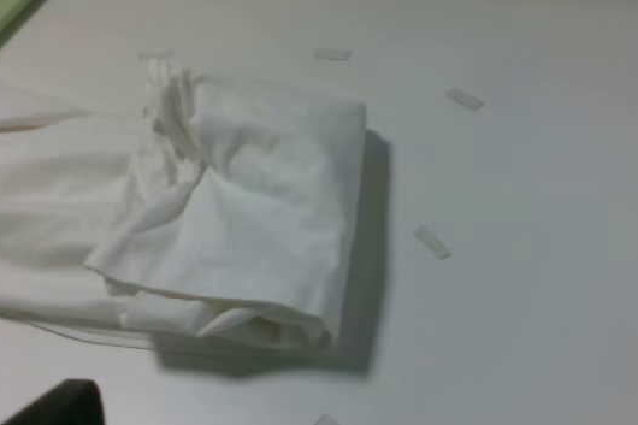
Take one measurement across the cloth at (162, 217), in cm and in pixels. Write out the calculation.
Real span ≈ 17.4 cm
Edge pixels: (155, 346), (170, 73)
Span in the image = √((170 − 155)² + (346 − 73)²) = 273 px
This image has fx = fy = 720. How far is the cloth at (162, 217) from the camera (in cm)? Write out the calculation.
Depth = focal length × real span ÷ span in the image = 720 × 17.4 ÷ 273 = 45.9 cm
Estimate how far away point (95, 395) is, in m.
0.116
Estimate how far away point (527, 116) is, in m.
0.544
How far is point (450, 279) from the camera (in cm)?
44.9
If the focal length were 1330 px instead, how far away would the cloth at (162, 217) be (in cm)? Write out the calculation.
Depth = focal length × real span ÷ span in the image = 1330 × 17.4 ÷ 273 = 84.8 cm
